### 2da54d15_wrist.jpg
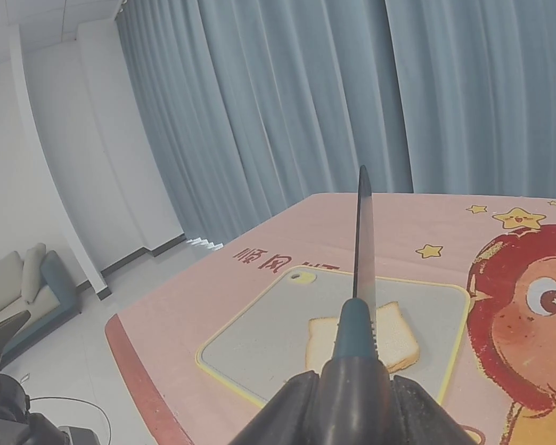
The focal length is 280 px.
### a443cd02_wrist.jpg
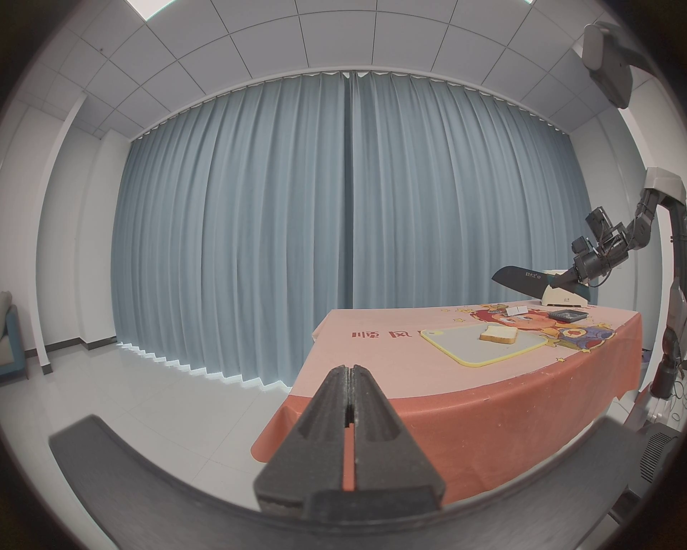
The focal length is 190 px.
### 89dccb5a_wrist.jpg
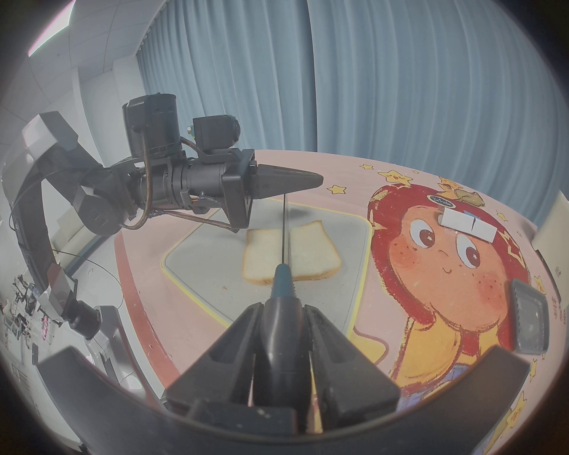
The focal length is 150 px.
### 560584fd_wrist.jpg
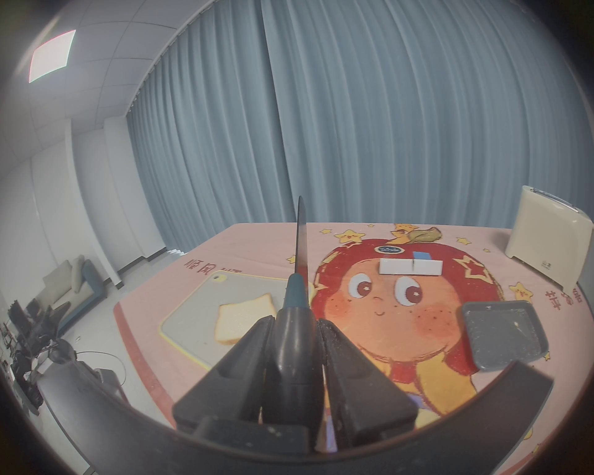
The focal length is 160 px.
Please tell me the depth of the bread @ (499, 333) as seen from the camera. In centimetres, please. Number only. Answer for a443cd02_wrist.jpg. 33
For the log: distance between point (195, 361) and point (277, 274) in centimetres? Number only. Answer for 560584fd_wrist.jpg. 22
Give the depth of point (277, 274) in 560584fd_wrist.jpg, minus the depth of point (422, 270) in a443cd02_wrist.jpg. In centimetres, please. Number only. -89
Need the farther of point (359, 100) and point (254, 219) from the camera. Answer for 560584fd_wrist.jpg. point (254, 219)
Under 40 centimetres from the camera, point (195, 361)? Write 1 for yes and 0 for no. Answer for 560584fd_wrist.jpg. 1
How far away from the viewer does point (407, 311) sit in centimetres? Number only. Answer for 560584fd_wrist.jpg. 19
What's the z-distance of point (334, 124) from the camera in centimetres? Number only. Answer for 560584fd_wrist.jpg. 80
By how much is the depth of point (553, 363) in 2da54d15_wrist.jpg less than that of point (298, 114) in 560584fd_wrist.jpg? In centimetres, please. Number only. 68
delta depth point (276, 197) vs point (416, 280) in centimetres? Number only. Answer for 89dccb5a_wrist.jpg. 14
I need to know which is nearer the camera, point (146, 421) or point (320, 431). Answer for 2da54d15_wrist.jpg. point (320, 431)
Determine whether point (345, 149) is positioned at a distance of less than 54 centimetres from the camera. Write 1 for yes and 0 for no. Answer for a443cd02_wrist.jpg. 0
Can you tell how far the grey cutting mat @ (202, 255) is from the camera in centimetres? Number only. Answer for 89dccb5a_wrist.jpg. 19
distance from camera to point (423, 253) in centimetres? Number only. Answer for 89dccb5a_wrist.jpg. 15
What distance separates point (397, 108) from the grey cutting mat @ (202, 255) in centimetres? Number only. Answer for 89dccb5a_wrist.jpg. 97
